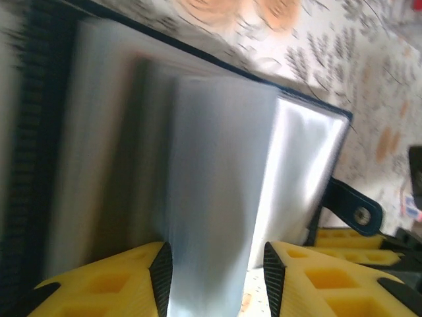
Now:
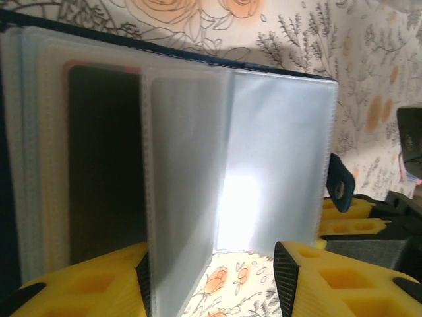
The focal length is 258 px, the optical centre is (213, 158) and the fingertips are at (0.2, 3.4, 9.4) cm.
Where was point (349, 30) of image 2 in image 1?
[370, 59]
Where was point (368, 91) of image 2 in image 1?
[380, 121]
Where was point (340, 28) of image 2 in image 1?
[362, 55]
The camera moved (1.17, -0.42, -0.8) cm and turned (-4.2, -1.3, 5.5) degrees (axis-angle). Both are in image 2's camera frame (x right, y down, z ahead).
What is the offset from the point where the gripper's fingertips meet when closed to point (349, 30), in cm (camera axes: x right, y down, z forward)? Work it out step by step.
Match in image 1: (370, 59)
Lens distortion: small
Corrected for the turn = (370, 59) rotated by (4.2, 1.3, -5.5) degrees = (372, 19)
Parallax in x = 372 − 349 = 23 px
Pixels from centre = 372 − 213 = 159 px
Depth = (focal length × move right − pixels from centre × move ahead) ÷ parallax = (258 × 1.17 − 159 × (-0.8)) ÷ 23 = (301.86 − (-127.2)) ÷ 23 = 429.06 ÷ 23 = 18.7 cm
Right of the camera ≈ 10.0 cm
Down from the camera ≈ -9.4 cm
Offset = (right, down, depth) − fingertips = (10.0, -9.4, 18.7) − (0.2, 3.4, 9.4) = (9.8, -12.8, 9.3) cm
Between the fingers? no
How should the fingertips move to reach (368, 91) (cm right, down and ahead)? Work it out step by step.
Match in image 1: (380, 121)
Lens distortion: small
Corrected for the turn = (380, 121) rotated by (4.2, 1.3, -5.5) degrees = (386, 84)
Parallax in x = 386 − 368 = 18 px
Pixels from centre = 386 − 213 = 173 px
Depth = (focal length × move right − pixels from centre × move ahead) ÷ parallax = (258 × 1.17 − 173 × (-0.8)) ÷ 18 = (301.86 − (-138.4)) ÷ 18 = 440.26 ÷ 18 = 24.5 cm
Right of the camera ≈ 15.0 cm
Down from the camera ≈ -6.5 cm
Offset = (right, down, depth) − fingertips = (15.0, -6.5, 24.5) − (0.2, 3.4, 9.4) = (14.8, -9.9, 15.1) cm
Between the fingers? no
